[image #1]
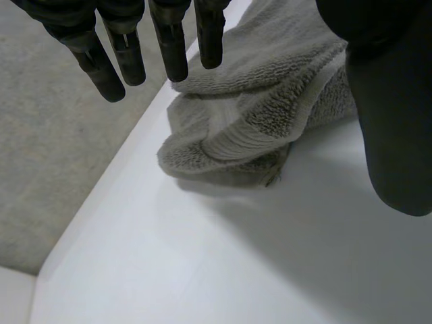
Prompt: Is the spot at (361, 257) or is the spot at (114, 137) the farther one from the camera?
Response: the spot at (114, 137)

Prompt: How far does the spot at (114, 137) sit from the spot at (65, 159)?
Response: 0.124m

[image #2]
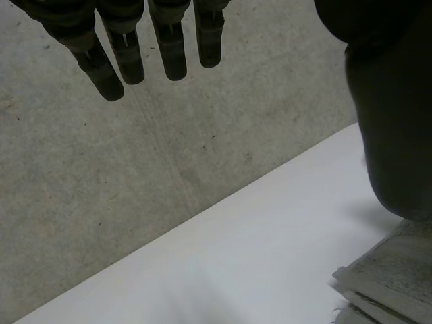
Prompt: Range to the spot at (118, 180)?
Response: 0.616m

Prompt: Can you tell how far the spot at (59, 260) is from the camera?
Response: 0.578m

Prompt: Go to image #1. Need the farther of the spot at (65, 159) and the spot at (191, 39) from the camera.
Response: the spot at (191, 39)

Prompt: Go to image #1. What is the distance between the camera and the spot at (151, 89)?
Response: 0.704m

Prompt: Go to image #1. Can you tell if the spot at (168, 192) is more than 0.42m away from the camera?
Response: no

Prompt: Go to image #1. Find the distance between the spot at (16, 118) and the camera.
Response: 0.572m

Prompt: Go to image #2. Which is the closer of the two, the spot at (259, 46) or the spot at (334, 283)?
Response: the spot at (334, 283)

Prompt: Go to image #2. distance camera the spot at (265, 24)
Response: 0.757m

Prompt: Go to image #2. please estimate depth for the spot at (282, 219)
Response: 0.495m

